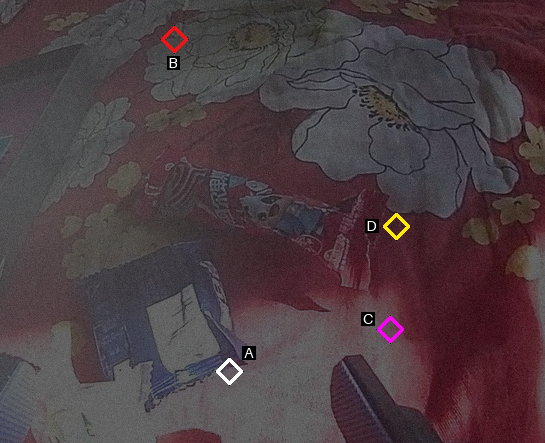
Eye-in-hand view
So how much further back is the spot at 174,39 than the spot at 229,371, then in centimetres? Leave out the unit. 18.8
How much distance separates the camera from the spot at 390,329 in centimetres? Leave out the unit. 17.1
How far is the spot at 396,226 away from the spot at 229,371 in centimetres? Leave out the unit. 9.4
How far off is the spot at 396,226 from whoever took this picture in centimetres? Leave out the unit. 20.2
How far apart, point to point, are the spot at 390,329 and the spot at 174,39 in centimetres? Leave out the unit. 29.6
